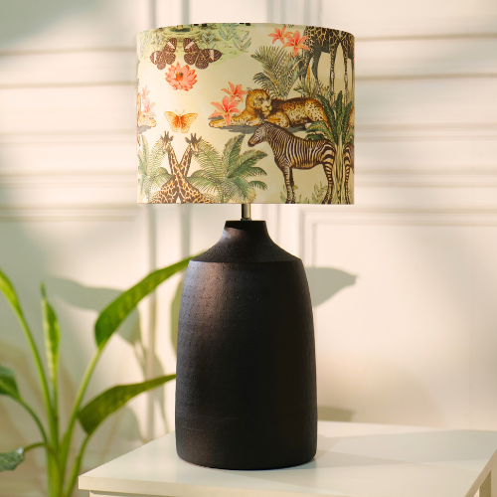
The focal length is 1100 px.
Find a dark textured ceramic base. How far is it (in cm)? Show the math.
Position in the image: (246, 356)
Opposite edges: (246, 221), (246, 467)
Size in the image = 467 − 221 = 246 px
Physical size ≈ 33.9 cm
Depth = focal length × physical size / size in the image = 1100 × 33.9 / 246 = 151.6 cm
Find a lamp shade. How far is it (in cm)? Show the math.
Position in the image: (245, 114)
Opposite edges: (137, 112), (352, 116)
Size in the image = √((352 − 137)² + (116 − 112)²) = 215 px
Physical size ≈ 28.2 cm
Depth = focal length × physical size / size in the image = 1100 × 28.2 / 215 = 144.3 cm
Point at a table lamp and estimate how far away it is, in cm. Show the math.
Position in the image: (245, 279)
Opposite edges: (245, 23), (245, 467)
Size in the image = 467 − 23 = 444 px
Physical size ≈ 60.1 cm
Depth = focal length × physical size / size in the image = 1100 × 60.1 / 444 = 148.9 cm
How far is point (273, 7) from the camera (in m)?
1.974
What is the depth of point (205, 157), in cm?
144.3
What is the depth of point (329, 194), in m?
1.477
